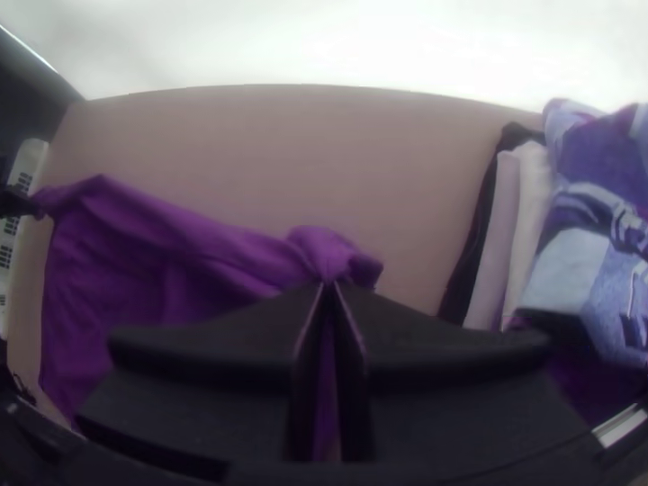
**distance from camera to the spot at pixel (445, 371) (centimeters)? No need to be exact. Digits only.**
4

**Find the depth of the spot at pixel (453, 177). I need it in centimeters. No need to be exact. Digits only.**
22

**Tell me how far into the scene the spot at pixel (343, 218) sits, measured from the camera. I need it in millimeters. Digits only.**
245

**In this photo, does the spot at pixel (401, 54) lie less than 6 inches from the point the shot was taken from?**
no

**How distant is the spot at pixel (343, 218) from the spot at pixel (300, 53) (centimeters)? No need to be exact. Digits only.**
29

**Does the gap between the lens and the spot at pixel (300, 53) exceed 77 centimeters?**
no

